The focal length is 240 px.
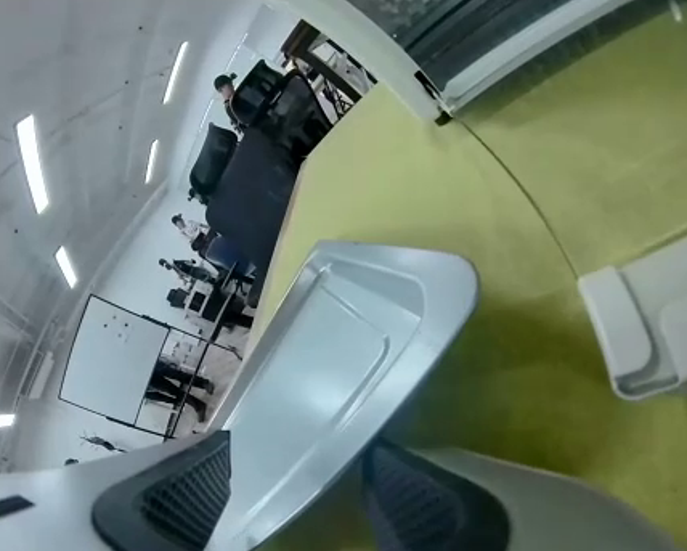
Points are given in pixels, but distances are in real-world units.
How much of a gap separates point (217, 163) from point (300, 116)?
574 millimetres

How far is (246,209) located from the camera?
102.9 cm

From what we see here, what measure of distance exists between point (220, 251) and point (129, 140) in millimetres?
4411

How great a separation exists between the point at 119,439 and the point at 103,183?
4.925 meters

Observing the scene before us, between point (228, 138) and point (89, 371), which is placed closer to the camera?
point (228, 138)

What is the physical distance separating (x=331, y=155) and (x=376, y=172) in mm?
232

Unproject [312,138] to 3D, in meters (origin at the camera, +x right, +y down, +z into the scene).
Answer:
(-0.158, -0.808, 1.370)

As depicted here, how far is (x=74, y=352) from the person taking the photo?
1417 millimetres

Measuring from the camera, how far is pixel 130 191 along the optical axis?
405.2 centimetres

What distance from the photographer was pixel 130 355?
1.763 m

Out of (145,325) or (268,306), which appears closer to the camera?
(268,306)

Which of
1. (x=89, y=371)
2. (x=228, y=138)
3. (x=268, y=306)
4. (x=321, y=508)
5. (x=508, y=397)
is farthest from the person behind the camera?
(x=89, y=371)

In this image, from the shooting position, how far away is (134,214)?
3981mm

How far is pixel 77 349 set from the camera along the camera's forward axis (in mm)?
1444

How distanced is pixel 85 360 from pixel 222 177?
239.0cm

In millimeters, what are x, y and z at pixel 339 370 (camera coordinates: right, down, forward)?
(-1, 58, 143)

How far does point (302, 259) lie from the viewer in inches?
13.25

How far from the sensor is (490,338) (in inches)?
4.33

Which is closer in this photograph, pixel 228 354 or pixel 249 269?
pixel 249 269

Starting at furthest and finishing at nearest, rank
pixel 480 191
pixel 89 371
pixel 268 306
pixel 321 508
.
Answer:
pixel 89 371 > pixel 268 306 > pixel 480 191 > pixel 321 508

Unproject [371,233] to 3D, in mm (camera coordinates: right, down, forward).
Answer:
(27, -39, 234)

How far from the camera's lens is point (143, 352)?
184.6cm

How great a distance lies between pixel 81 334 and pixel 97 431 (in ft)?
8.054
